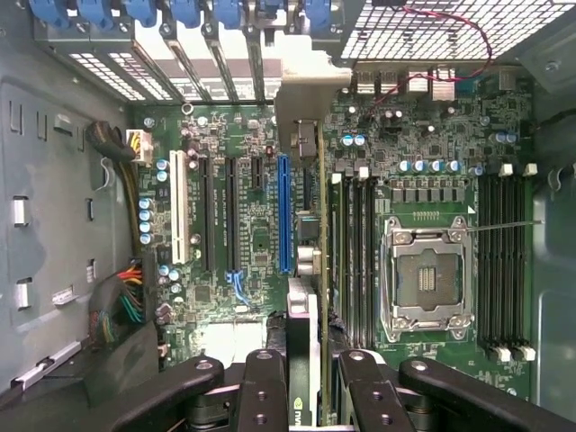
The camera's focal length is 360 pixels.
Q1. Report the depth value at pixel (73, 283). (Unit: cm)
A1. ~20.3 centimeters

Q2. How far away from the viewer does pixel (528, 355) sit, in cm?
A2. ~27.8 centimeters

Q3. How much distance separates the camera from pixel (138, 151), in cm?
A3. ~25.5 centimeters

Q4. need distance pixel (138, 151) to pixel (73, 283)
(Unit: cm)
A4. ~10.2 centimeters

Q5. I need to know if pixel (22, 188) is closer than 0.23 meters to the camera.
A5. yes

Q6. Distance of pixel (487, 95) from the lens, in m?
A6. ~0.284 meters

